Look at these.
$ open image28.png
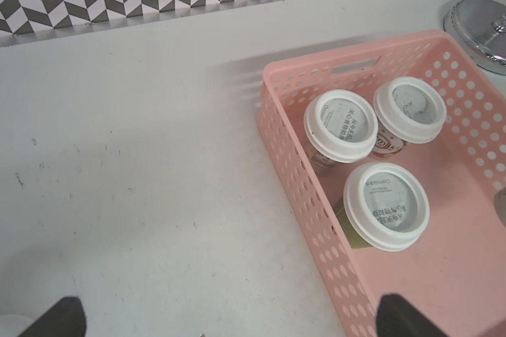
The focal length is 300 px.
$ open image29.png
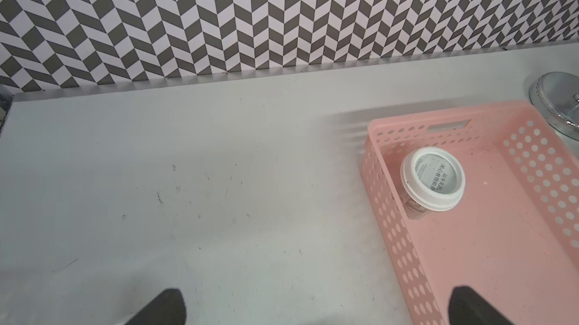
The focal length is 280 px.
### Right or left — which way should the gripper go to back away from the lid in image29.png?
Left

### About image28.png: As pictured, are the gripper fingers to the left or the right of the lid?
Left

